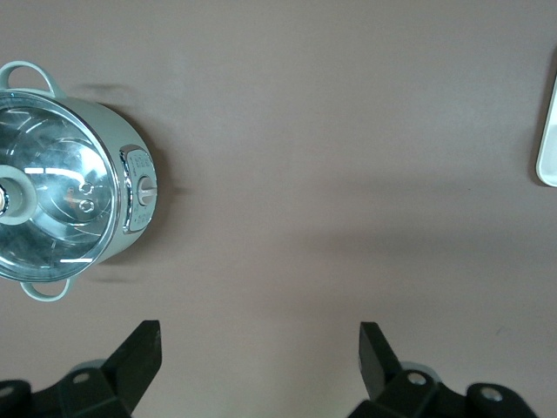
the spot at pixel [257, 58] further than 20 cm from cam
yep

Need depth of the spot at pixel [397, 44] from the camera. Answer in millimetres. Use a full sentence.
The camera is separated from the spot at pixel [397, 44] by 497 mm.

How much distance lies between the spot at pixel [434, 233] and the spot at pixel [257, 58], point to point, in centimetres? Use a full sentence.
The Euclidean distance from the spot at pixel [434, 233] to the spot at pixel [257, 58] measures 39.4 cm.

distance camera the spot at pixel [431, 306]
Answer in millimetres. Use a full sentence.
The depth of the spot at pixel [431, 306] is 573 mm.

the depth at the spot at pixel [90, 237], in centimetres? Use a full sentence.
Seen from the camera, the spot at pixel [90, 237] lies at a depth of 48.1 cm.

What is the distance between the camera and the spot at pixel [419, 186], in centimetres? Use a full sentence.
From where the picture was taken, the spot at pixel [419, 186] is about 53.6 cm away.

